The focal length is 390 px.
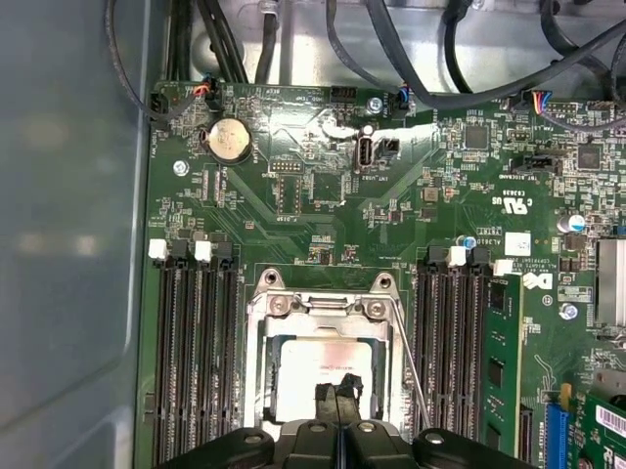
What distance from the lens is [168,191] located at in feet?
0.629

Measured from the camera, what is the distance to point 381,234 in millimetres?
193

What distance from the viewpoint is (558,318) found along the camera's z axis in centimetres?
19.4

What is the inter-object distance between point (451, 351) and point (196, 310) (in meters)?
0.126

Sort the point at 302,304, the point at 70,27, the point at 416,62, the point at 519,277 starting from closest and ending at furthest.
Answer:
the point at 70,27, the point at 519,277, the point at 302,304, the point at 416,62

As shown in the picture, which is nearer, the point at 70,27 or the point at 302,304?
the point at 70,27

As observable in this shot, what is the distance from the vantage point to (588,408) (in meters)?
0.169

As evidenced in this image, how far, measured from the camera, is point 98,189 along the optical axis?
15.2cm

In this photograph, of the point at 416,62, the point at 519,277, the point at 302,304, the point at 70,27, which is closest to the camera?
the point at 70,27

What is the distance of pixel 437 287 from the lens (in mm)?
189

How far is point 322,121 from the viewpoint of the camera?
0.194 m

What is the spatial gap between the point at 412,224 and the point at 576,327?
9.9 centimetres

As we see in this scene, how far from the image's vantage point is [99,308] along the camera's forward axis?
0.156 metres

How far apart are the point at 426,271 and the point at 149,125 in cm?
15.4

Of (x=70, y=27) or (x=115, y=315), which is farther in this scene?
(x=115, y=315)

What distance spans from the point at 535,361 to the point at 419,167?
0.114 meters

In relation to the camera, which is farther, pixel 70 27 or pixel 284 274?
pixel 284 274

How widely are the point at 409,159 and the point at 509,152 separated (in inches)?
2.02

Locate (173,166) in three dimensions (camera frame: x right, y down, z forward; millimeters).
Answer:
(-69, -36, 192)

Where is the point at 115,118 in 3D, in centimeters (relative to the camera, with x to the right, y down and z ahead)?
(-8.4, -5.2, 16.5)

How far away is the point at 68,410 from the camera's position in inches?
5.43

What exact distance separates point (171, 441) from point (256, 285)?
0.283ft

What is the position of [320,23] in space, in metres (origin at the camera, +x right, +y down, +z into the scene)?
(0.005, -0.118, 0.210)
